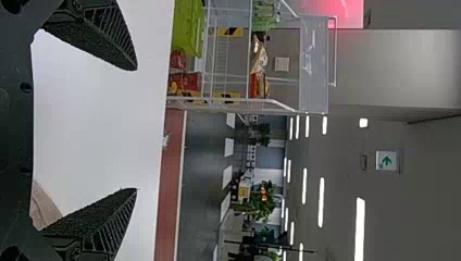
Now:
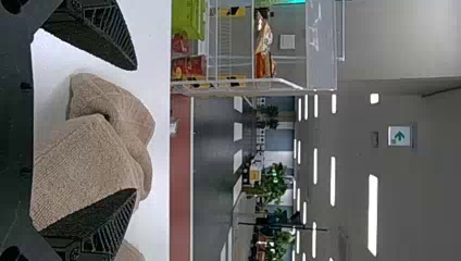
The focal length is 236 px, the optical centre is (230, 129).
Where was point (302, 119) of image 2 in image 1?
[293, 138]
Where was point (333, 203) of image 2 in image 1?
[320, 225]
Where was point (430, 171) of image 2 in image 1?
[415, 197]
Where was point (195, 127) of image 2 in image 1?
[186, 141]
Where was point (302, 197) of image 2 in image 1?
[290, 217]
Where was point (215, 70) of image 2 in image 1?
[210, 86]
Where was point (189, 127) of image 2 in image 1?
[181, 141]
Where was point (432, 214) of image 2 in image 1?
[417, 241]
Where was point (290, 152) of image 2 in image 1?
[280, 171]
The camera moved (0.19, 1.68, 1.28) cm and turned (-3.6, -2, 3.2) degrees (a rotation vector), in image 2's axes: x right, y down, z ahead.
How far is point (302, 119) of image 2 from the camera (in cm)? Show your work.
Same point in image 1: (293, 138)
Lens distortion: small
Without the rotation = (293, 138) rotated by (3.6, 2, -3.2) degrees = (302, 119)
Shift in x = 302 − 302 = 0 px, too small to triangulate
Depth by eye ≈ 1012.0 cm
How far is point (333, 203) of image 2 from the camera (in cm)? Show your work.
Same point in image 1: (320, 225)
Lens distortion: small
Without the rotation = (320, 225) rotated by (3.6, 2, -3.2) degrees = (332, 204)
Shift in x = 332 − 333 = -1 px, too small to triangulate
Depth by eye ≈ 620.3 cm
